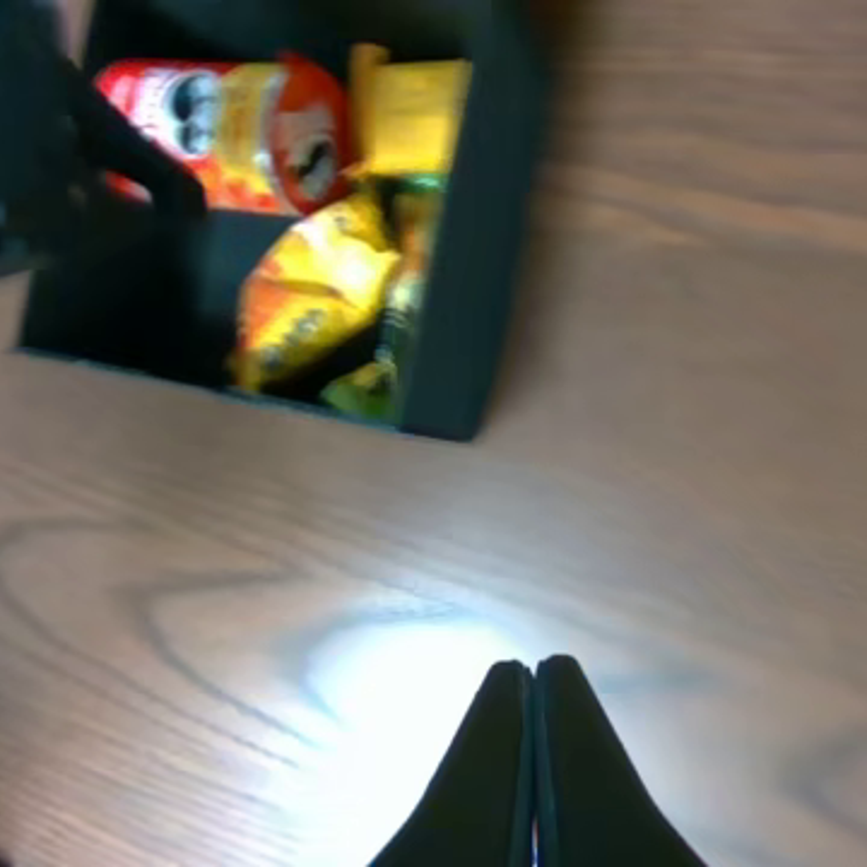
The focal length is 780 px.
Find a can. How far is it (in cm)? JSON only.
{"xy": [244, 119], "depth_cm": 32.9}
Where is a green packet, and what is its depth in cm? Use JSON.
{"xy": [362, 393], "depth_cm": 33.9}
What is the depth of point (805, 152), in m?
0.332
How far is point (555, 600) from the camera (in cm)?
34.6
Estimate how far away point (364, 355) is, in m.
0.380
